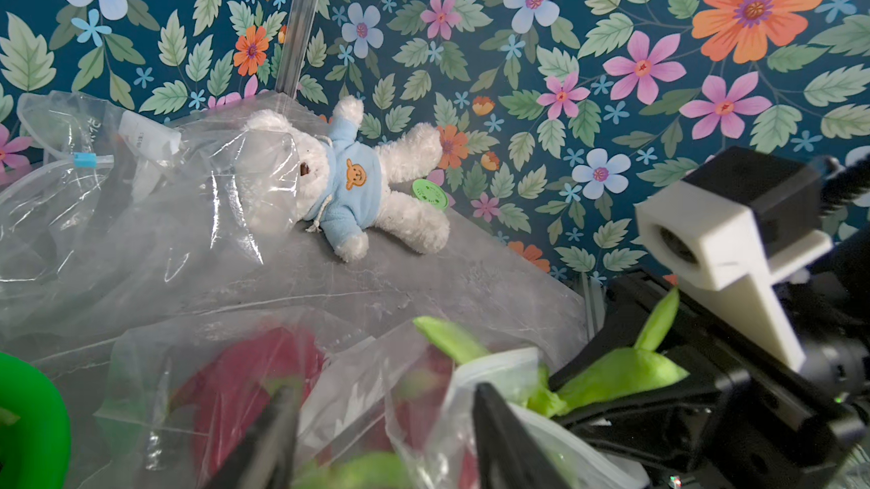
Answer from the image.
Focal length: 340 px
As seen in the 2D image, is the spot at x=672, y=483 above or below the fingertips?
Below.
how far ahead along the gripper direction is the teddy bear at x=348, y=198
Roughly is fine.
Roughly 14 inches.
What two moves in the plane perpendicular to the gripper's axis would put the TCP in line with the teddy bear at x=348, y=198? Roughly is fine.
Left 2 inches, down 4 inches.
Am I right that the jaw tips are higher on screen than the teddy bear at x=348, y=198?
No.
